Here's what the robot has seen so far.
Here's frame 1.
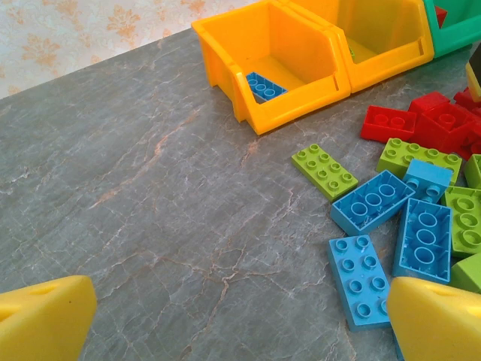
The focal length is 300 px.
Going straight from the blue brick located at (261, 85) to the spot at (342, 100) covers 103mm.
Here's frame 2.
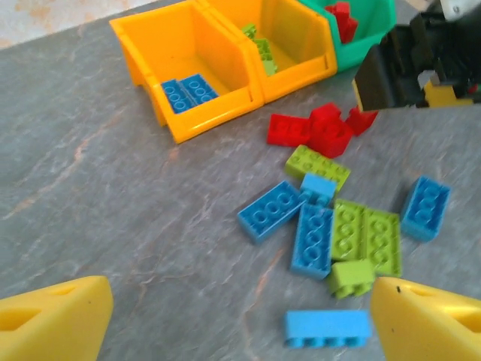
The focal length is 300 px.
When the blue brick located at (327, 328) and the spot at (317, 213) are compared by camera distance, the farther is the spot at (317, 213).
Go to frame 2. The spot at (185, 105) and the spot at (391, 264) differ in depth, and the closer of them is the spot at (391, 264).
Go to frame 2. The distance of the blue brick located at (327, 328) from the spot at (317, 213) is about 106mm.
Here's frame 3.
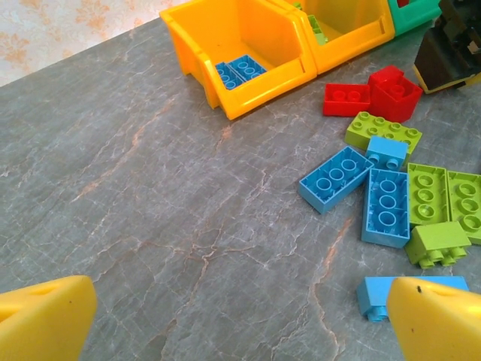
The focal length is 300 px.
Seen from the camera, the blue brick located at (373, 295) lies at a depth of 197mm.
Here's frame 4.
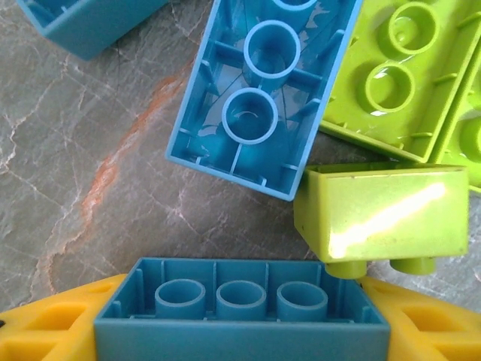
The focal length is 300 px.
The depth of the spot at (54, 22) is 66mm.
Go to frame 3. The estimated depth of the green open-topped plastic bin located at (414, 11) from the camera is 369mm.
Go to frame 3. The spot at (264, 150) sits 324mm from the camera.
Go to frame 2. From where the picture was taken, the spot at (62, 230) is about 295mm away.
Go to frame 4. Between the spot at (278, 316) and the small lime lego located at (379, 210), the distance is 38mm.
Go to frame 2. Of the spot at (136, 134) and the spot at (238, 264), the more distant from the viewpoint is the spot at (136, 134).
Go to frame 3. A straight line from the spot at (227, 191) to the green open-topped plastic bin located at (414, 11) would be 331mm long.
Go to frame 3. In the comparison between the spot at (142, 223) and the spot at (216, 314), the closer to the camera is the spot at (216, 314).
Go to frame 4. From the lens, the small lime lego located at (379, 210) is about 61mm away.
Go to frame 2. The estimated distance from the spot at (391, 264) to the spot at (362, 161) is 126mm.
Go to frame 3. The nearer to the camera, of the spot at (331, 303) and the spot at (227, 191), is the spot at (331, 303).
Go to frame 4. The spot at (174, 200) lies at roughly 93mm from the camera.
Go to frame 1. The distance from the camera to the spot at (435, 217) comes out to 237mm.
